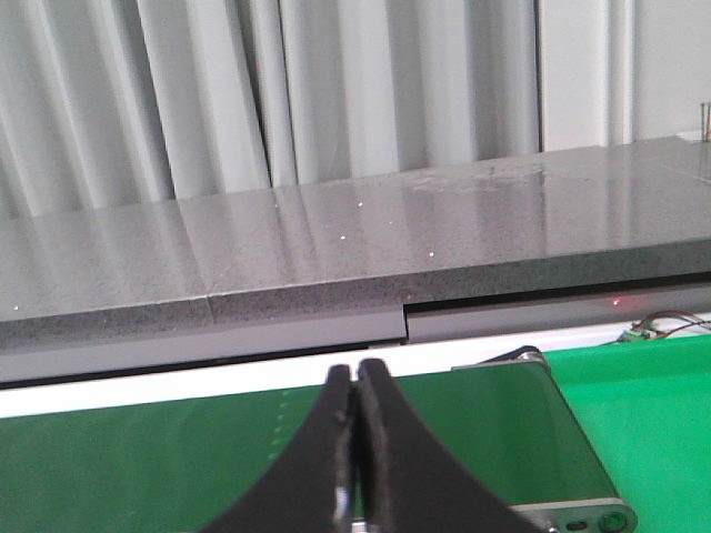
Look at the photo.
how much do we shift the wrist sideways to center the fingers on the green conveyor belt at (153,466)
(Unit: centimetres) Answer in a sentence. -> Laterally, the green conveyor belt at (153,466) lies away from the gripper tips by 14.5 cm to the left.
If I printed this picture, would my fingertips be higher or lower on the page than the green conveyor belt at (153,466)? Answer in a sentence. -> In the picture, the fingertips appear higher than the green conveyor belt at (153,466).
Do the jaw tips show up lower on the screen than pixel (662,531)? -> No.
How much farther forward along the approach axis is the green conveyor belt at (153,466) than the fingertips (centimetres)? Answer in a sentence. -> Looking down the gripper's axis, the fingertips are behind the green conveyor belt at (153,466) by 21.5 cm.
